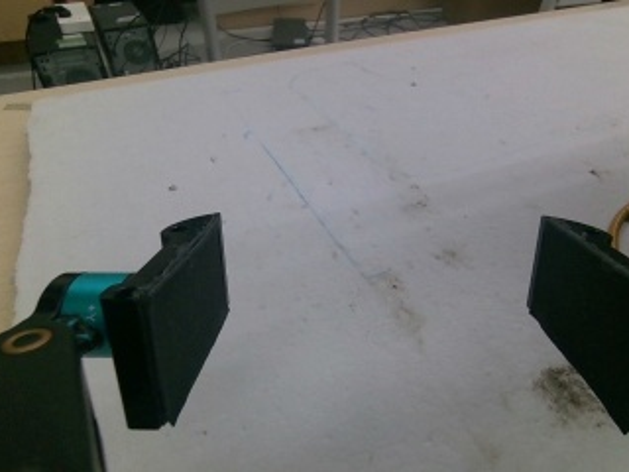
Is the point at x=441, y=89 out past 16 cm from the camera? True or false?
true
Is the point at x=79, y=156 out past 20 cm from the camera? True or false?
true
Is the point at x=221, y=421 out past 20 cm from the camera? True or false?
false
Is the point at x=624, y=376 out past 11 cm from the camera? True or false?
false
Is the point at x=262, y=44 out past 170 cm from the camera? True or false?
true
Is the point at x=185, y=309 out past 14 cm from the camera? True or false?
false
